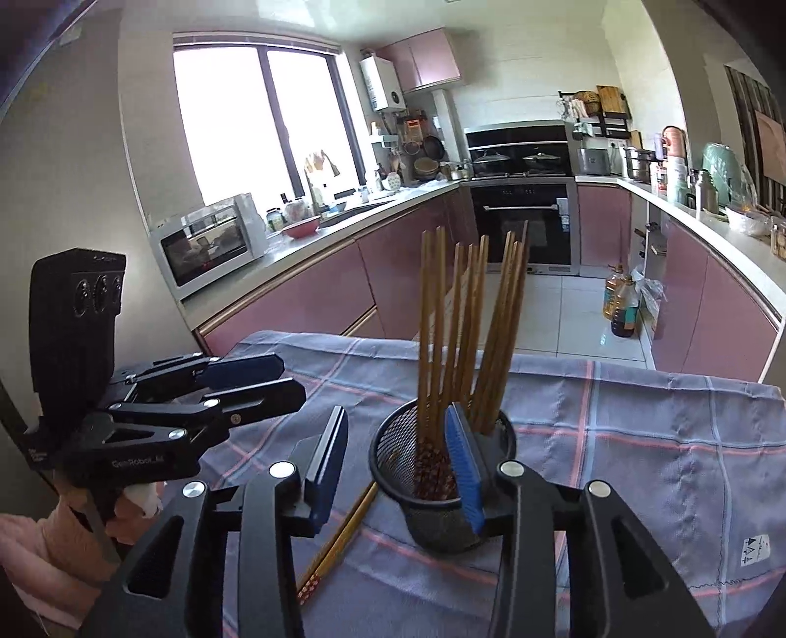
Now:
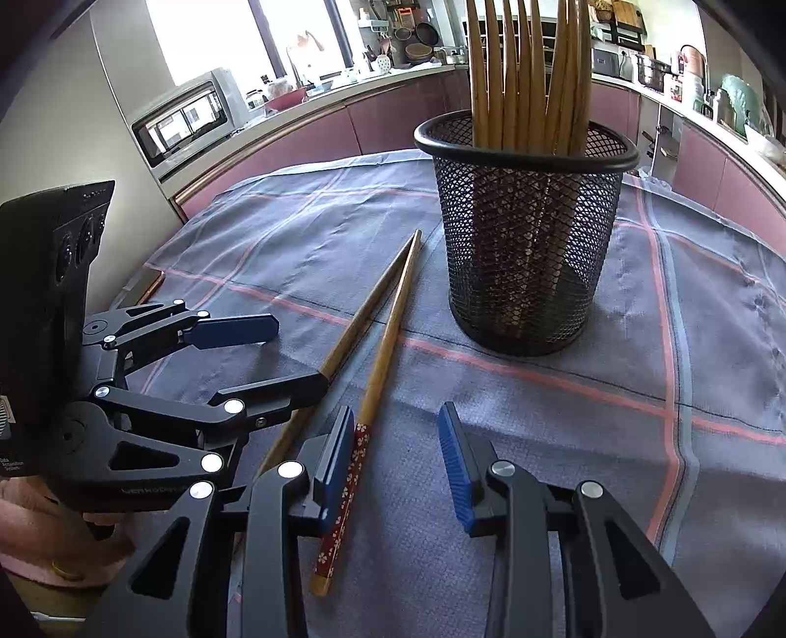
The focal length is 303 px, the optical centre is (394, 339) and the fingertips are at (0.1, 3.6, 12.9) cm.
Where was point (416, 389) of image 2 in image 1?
[374, 567]
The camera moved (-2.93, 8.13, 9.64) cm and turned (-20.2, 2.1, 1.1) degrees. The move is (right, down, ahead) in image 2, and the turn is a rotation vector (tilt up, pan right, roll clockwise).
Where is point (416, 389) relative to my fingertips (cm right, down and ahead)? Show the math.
In image 1: (374, 567)
Lens distortion: significant, but it mostly cancels in the depth
Without the rotation = (374, 567) rotated by (20.2, -2.1, -1.1) degrees = (370, 431)
Shift in x = 370 - 416 = -46 px
Pixels from centre = 370 - 394 = -24 px
Depth = (focal length × move right - pixels from centre × move ahead) / shift = (303 × (-2.93) - (-24) × 9.64) / (-46) = (-887.79 - (-231.36)) / (-46) = -656.43 / (-46) = 14.3 cm
Right of the camera = (x - centre x) × depth / focal length = (416 - 394) × 14.3 / 303 = 1.0 cm
Down from the camera = (y - centre y) × depth / focal length = (389 - 339) × 14.3 / 303 = 2.4 cm
From the fingertips = (right, down, depth) - fingertips = (1.0, 2.4, 14.3) - (0.1, 3.6, 12.9) = (0.9, -1.2, 1.4) cm
Would closing now pinch that exact spot? no
